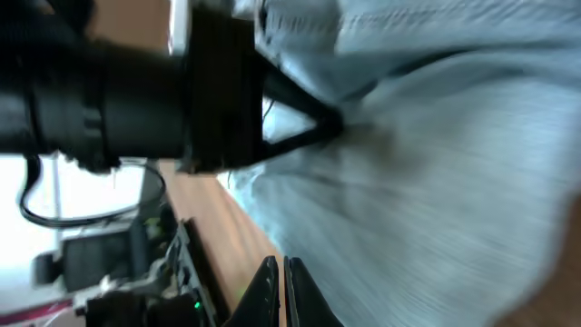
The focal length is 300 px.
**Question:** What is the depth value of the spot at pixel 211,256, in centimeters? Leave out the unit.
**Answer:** 43

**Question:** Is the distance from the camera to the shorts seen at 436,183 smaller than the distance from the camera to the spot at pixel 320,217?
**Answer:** yes

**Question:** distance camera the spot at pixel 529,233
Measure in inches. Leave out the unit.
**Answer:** 5

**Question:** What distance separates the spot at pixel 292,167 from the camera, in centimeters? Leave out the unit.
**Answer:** 26

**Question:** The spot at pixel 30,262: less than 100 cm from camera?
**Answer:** no

